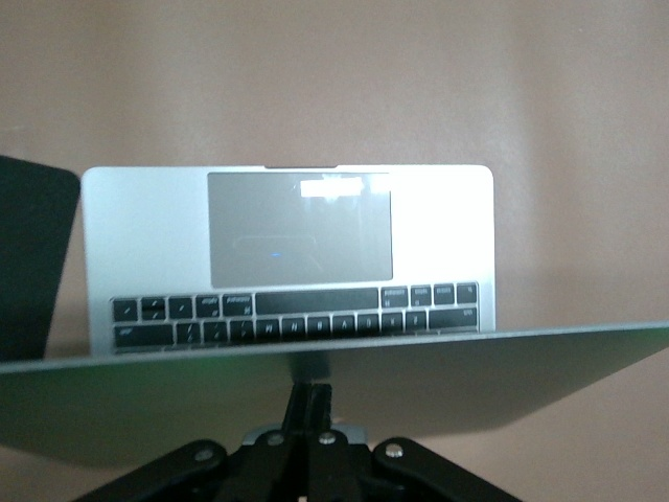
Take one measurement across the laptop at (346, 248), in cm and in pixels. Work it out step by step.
Actual size ≈ 30.5 cm
Endpoints: (87, 261), (493, 242)
Size in the image = √((493 − 87)² + (261 − 242)²) = 406 px
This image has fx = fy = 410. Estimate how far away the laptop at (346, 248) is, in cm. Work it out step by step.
Depth = focal length × actual size ÷ size in the image = 410 × 30.5 ÷ 406 = 30.8 cm
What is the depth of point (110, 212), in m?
0.284
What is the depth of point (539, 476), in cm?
33.7
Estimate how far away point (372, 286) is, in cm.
31.2
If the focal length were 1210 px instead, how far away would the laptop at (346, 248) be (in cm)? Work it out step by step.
Depth = focal length × actual size ÷ size in the image = 1210 × 30.5 ÷ 406 = 90.9 cm
